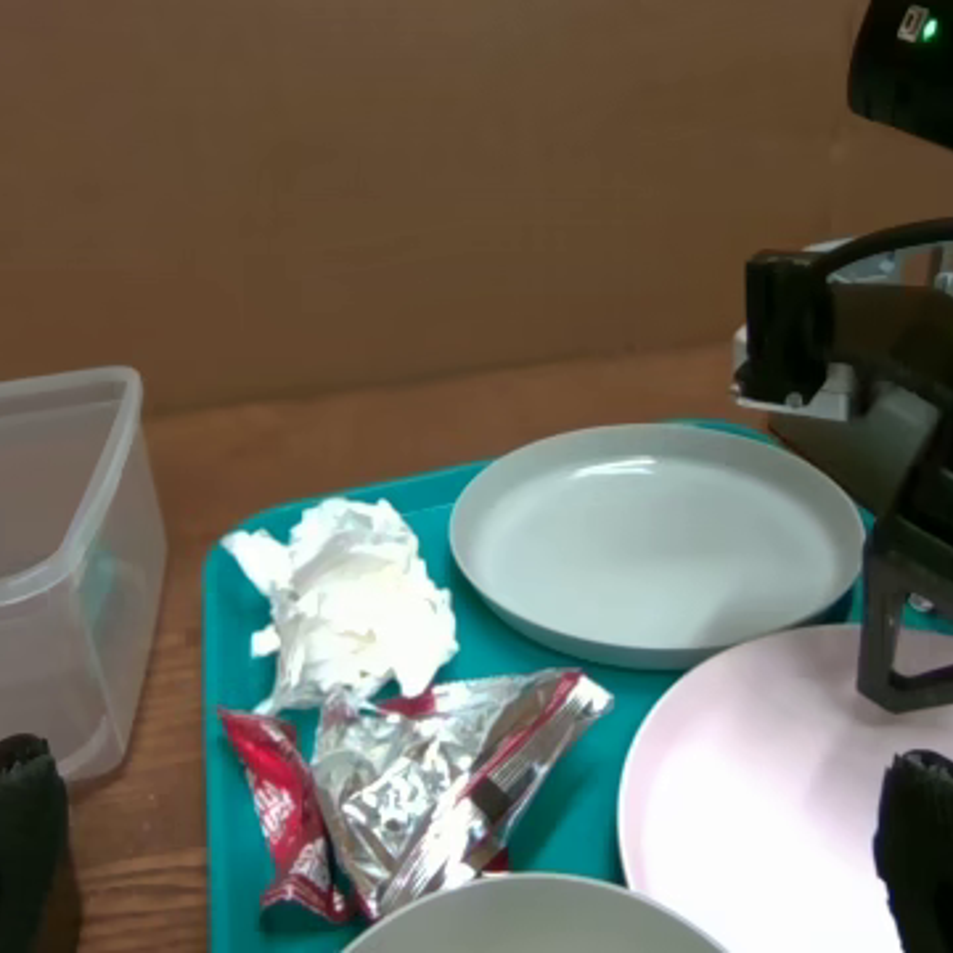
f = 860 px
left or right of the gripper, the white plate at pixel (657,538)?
Right.
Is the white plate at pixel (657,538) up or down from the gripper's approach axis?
For pointing at the white plate at pixel (657,538), the required vertical shift in the gripper's frame is down.
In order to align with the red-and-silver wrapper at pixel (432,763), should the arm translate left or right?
Left, I think.
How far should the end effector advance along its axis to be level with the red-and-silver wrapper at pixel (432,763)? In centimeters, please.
13.6 centimeters in the pointing direction.
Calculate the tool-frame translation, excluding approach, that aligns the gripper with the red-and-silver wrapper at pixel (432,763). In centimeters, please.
Move the gripper 1.3 centimeters to the left and 13.0 centimeters down.
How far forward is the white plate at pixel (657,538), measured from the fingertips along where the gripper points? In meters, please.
0.293 meters ahead.
